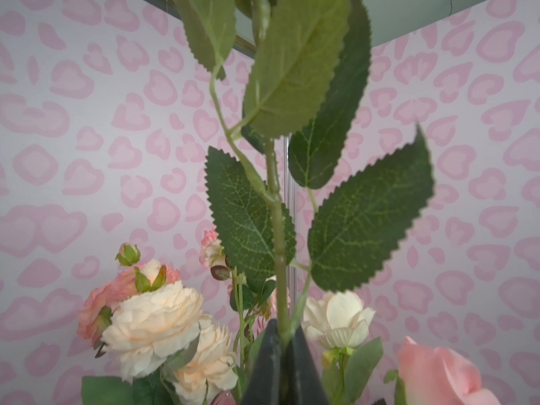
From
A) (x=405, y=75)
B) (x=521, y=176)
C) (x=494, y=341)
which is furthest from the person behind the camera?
(x=405, y=75)

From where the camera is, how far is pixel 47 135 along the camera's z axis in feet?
1.316

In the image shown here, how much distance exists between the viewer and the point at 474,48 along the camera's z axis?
460 millimetres

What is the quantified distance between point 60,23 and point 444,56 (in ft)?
2.519

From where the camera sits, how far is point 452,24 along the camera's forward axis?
486mm

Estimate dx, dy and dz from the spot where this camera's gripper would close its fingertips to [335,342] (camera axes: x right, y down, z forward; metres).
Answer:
(0.063, 0.084, 0.136)

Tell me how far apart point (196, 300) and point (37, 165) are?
0.396 m

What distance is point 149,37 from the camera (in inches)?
19.89

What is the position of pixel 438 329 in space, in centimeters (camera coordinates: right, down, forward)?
(40.2, 28.1, 51.4)

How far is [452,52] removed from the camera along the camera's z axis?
1.596 ft

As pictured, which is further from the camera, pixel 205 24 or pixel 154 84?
pixel 154 84

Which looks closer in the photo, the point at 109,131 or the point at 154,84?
the point at 109,131

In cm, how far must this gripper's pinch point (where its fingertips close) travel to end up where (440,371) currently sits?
12.5

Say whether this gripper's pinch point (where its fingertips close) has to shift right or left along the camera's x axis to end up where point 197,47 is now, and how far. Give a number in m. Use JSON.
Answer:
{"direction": "left", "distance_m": 0.030}

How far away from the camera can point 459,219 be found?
484mm

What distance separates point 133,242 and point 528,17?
0.882 m

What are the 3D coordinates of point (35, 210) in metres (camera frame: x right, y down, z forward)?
(-0.382, 0.011, 0.392)

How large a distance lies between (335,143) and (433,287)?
2.019ft

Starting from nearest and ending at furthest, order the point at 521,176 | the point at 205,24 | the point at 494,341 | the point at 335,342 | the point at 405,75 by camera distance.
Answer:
the point at 205,24
the point at 335,342
the point at 521,176
the point at 494,341
the point at 405,75

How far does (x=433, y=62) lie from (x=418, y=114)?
0.111 metres

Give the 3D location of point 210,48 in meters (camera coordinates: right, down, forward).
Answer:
(-0.020, -0.049, 0.078)

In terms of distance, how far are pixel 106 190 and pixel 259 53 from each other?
1.644 ft

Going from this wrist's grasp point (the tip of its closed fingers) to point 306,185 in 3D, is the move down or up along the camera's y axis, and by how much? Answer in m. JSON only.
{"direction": "up", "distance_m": 0.057}

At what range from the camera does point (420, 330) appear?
1.775 feet

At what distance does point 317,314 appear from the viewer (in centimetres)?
25.1

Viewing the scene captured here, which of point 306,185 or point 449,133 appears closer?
point 306,185

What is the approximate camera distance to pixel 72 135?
42.4 cm
